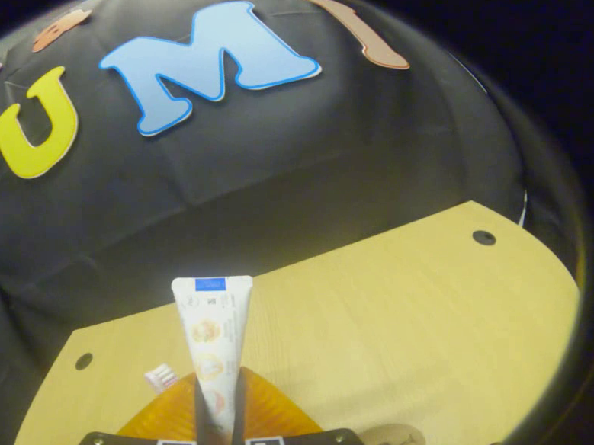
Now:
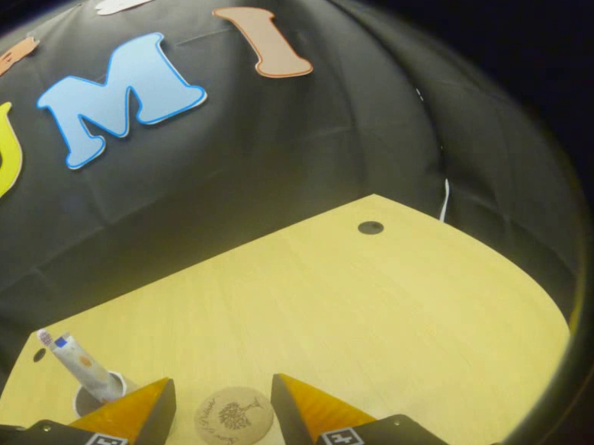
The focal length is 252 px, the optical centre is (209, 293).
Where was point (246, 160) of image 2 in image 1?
[362, 145]
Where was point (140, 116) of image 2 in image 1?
[240, 80]
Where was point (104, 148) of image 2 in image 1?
[191, 113]
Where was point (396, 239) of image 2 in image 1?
[510, 253]
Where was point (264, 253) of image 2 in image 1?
[383, 256]
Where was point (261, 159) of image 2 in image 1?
[376, 147]
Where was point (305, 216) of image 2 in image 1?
[413, 217]
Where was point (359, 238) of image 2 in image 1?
[477, 247]
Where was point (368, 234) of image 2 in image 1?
[483, 244]
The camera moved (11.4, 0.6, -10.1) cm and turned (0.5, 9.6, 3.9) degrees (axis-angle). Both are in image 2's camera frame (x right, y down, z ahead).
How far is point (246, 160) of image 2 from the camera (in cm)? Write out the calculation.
Match in image 1: (362, 145)
Lens distortion: too large to triangulate
Estimated depth ≈ 44.8 cm
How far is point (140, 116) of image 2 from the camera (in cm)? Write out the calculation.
Match in image 1: (240, 80)
Lens distortion: too large to triangulate
Estimated depth ≈ 37.6 cm
